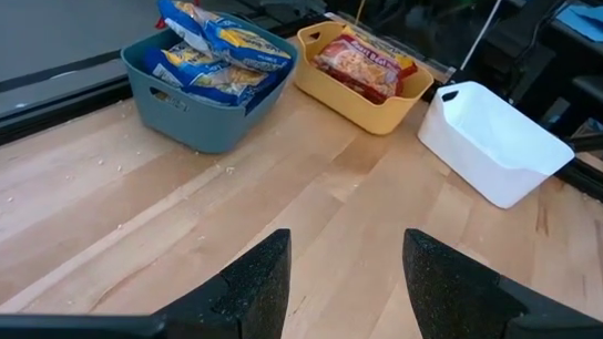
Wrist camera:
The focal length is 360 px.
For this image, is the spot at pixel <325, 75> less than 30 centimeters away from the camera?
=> No.
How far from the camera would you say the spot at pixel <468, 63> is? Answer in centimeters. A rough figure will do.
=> 65
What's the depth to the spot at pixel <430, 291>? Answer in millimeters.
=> 83
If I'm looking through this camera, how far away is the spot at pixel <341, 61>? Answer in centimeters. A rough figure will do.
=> 56
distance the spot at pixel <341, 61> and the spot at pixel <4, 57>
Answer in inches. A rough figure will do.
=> 75
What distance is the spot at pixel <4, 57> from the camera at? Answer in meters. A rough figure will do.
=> 1.73
